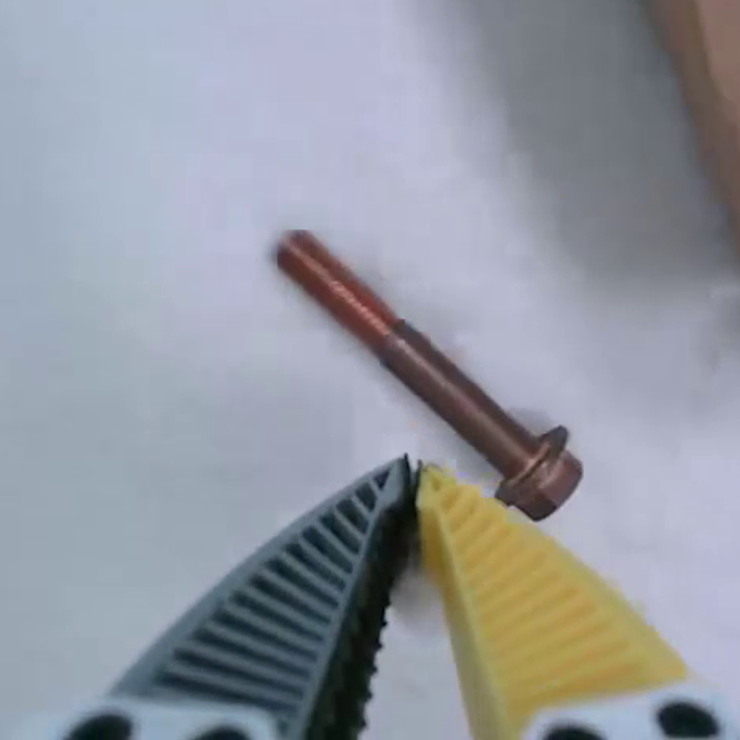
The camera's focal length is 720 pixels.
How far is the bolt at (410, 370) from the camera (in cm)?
14.0
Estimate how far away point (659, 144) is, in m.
0.129
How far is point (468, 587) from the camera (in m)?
0.101
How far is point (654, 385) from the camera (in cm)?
14.2
